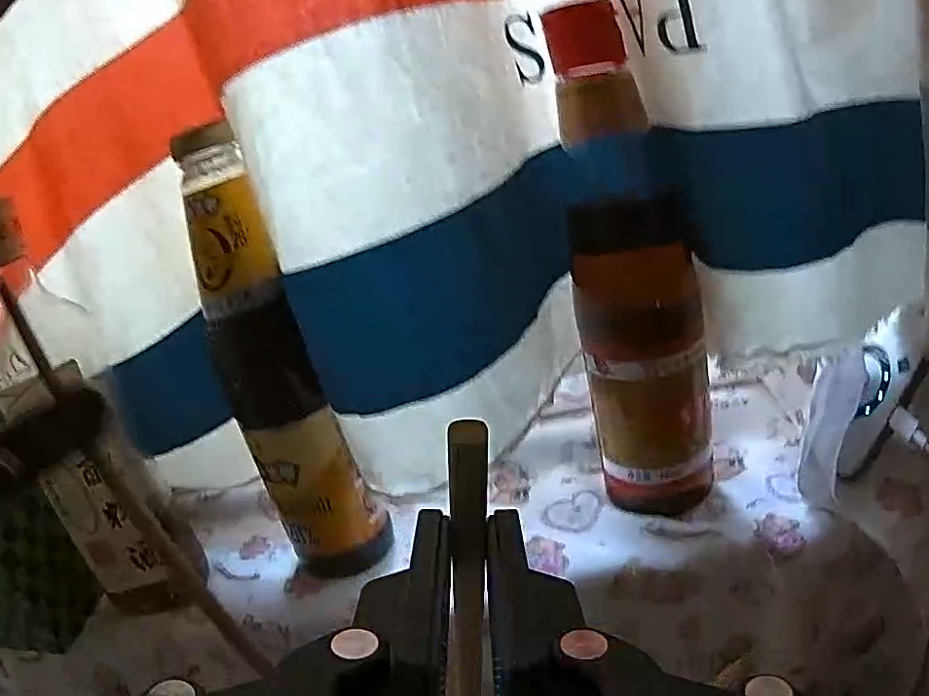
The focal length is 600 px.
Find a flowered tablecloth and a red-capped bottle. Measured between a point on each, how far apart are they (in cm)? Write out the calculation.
Flowered tablecloth: at (759, 592), depth ≈ 27.1 cm
Red-capped bottle: at (647, 317), depth ≈ 26.7 cm
Offset in the image plane ≈ 15.6 cm
Depth offset = 27.1 − 26.7 = 0.4 cm
Total distance = √(offset in the image plane² + depth offset²) = √(15.6² + 0.4²) = 15.6 cm
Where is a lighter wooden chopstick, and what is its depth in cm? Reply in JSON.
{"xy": [466, 464], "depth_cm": 11.2}
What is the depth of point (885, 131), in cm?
21.3
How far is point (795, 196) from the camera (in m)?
0.217
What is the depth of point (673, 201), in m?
0.250
